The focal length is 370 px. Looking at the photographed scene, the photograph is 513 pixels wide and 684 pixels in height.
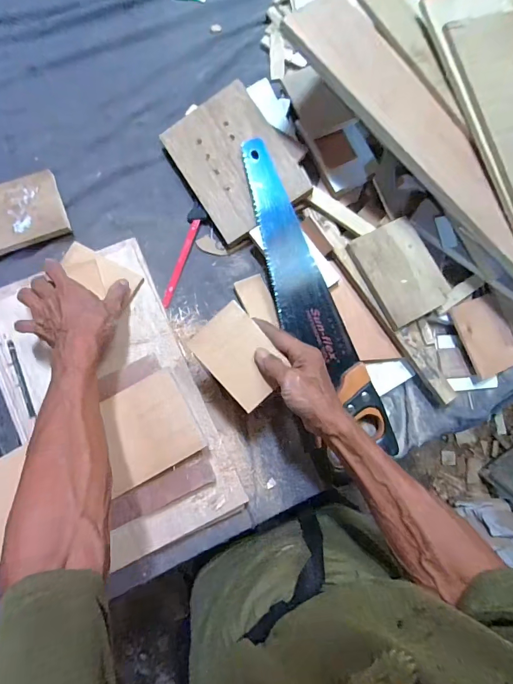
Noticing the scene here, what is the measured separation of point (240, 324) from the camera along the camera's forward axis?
0.449 m

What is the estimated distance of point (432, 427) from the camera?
550 mm

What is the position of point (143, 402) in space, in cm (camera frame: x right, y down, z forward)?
(-14.7, 7.8, 47.8)

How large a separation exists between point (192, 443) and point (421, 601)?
0.291 metres

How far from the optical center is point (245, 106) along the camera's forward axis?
1.862ft

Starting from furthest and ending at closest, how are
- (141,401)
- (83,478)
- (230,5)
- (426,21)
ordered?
(230,5) > (426,21) > (141,401) > (83,478)

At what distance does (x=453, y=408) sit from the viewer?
538mm

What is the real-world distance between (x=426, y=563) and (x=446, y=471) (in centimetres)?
108.5

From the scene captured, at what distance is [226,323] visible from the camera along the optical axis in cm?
44.9

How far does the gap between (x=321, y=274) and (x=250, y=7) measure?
52.0cm

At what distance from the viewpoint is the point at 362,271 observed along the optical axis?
1.729 ft

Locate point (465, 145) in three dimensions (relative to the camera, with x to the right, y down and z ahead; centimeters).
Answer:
(28.9, -27.1, 51.1)

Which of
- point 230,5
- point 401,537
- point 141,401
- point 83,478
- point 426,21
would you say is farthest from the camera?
point 230,5

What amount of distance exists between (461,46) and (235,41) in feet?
1.172

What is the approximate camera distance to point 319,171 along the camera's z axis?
0.587 metres

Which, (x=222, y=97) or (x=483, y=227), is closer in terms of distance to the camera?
(x=483, y=227)

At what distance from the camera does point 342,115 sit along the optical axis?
0.578 meters

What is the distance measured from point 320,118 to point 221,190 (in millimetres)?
202

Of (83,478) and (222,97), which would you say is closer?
(83,478)

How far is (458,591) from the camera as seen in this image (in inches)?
12.97

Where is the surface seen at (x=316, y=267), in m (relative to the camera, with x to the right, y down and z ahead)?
(0.087, -0.108, 0.533)

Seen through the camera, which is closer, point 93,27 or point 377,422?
point 377,422

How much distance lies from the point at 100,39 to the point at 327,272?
0.601 m
